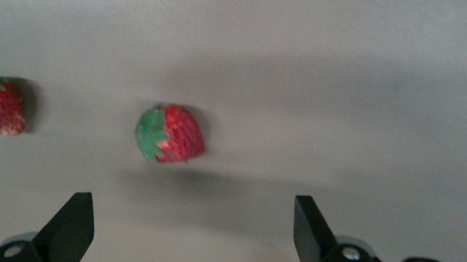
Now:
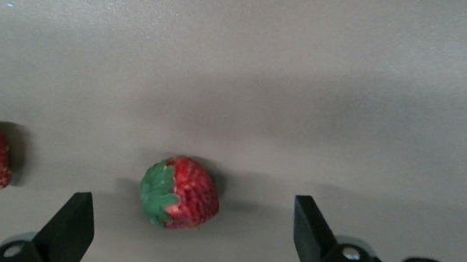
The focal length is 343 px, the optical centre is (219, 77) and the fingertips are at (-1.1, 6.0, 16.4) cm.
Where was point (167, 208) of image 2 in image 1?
[158, 143]
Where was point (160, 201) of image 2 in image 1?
[152, 138]
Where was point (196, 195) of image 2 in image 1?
[183, 133]
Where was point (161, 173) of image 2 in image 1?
[153, 115]
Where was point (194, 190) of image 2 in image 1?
[181, 129]
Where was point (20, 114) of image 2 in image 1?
[30, 70]
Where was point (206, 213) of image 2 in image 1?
[192, 149]
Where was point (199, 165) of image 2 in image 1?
[186, 111]
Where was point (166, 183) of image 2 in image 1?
[157, 123]
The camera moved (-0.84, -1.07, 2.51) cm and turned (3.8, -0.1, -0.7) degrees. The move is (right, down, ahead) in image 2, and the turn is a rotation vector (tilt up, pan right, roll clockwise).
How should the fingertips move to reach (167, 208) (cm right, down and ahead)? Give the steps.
Same point in image 1: (158, 143)
Lens distortion: small
Corrected for the turn = (158, 143) rotated by (-3.8, 0.1, 0.7) degrees = (157, 166)
Disparity in y = 166 − 208 = -42 px
Pixels from centre = 166 − 77 = 89 px
Depth = (focal length × move down − pixels from centre × move ahead) ÷ disparity = (343 × (-1.07) − 89 × 2.51) ÷ (-42) = (-367.01 − 223.39) ÷ (-42) = -590.4 ÷ (-42) = 14.1 cm
Right of the camera = (x − centre x) × depth ÷ focal length = (167 − 219) × 14.1 ÷ 343 = -2.1 cm
Down from the camera = (y − centre y) × depth ÷ focal length = (208 − 77) × 14.1 ÷ 343 = 5.4 cm
Offset = (right, down, depth) − fingertips = (-2.1, 5.4, 14.1) − (-1.1, 6.0, 16.4) = (-1.0, -0.6, -2.3) cm
Between the fingers? yes
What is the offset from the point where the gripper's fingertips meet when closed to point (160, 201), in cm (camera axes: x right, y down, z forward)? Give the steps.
Same point in image 1: (152, 138)
Lens distortion: small
Corrected for the turn = (152, 138) rotated by (-3.8, 0.1, 0.7) degrees = (151, 161)
Disparity in y = 161 − 201 = -40 px
Pixels from centre = 161 − 77 = 84 px
Depth = (focal length × move down − pixels from centre × move ahead) ÷ disparity = (343 × (-1.07) − 84 × 2.51) ÷ (-40) = (-367.01 − 210.84) ÷ (-40) = -577.85 ÷ (-40) = 14.4 cm
Right of the camera = (x − centre x) × depth ÷ focal length = (160 − 219) × 14.4 ÷ 343 = -2.5 cm
Down from the camera = (y − centre y) × depth ÷ focal length = (201 − 77) × 14.4 ÷ 343 = 5.2 cm
Offset = (right, down, depth) − fingertips = (-2.5, 5.2, 14.4) − (-1.1, 6.0, 16.4) = (-1.4, -0.8, -2.0) cm
Between the fingers? yes
